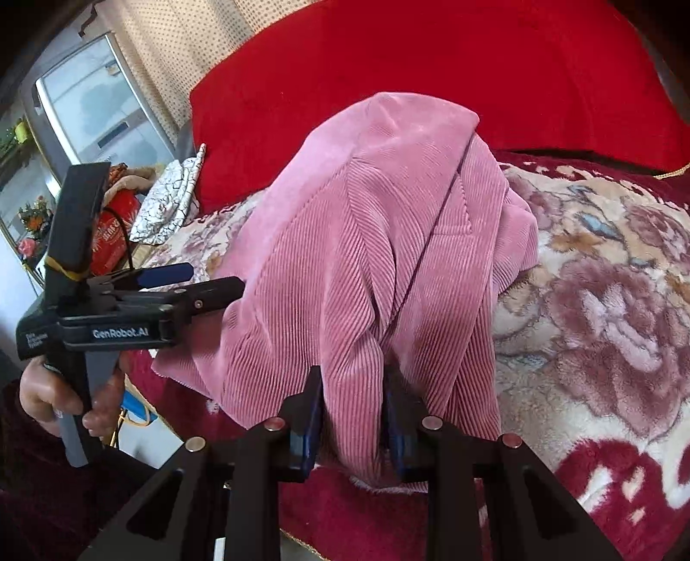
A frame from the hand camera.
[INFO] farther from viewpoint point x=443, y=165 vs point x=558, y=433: Point x=443, y=165.
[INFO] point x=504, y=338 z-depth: 0.137 m.
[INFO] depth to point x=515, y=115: 0.286 m.
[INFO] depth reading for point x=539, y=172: 0.243 m.
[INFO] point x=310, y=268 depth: 0.126 m.
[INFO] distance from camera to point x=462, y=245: 0.115 m.
